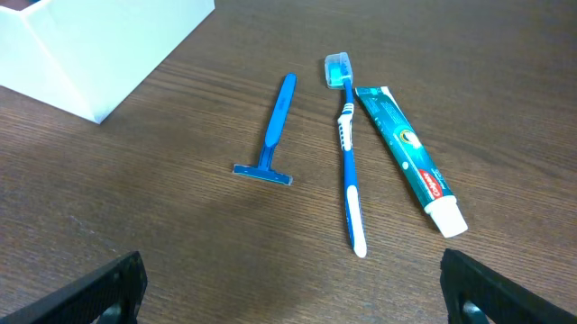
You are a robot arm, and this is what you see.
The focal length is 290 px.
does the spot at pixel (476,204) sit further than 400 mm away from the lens No
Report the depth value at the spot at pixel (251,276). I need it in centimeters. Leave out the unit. 18.0
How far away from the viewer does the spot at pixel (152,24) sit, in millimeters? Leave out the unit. 241
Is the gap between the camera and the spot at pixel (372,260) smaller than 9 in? Yes
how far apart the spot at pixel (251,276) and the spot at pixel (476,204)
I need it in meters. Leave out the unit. 0.175
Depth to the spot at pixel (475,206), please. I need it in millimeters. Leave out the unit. 219
